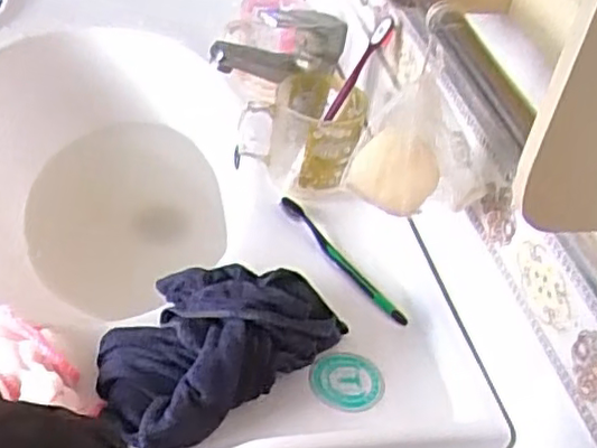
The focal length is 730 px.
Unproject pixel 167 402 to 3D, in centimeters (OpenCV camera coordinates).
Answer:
(-8.7, 11.8, 48.1)

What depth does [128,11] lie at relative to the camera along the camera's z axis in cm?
102.0

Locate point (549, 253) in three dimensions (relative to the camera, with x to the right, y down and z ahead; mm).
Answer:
(157, 19, 463)

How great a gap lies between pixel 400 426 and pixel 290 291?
0.12 meters

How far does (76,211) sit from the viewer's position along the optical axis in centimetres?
100.5

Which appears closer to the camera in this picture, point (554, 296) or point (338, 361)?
point (554, 296)

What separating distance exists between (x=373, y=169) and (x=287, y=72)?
0.24 metres

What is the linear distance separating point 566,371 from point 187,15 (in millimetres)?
748

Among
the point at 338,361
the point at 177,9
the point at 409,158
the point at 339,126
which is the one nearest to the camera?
the point at 409,158

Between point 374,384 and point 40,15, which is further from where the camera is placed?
point 40,15

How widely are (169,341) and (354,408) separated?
14.3cm

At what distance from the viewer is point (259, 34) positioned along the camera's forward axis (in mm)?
848

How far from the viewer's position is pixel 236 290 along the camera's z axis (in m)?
0.54

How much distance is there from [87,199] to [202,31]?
0.29 metres

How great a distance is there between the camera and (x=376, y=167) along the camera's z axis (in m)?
0.52

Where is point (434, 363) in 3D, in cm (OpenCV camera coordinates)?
(10.4, 10.7, 56.3)

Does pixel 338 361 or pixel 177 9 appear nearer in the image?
pixel 338 361

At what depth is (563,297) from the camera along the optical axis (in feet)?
1.48

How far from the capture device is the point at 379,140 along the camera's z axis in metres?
0.51

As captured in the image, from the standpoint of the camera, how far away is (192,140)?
91.7cm

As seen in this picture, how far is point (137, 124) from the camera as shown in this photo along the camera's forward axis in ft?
3.15

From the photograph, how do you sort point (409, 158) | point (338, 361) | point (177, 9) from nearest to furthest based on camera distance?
point (409, 158) < point (338, 361) < point (177, 9)

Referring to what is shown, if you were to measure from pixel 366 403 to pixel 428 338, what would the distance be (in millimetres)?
88
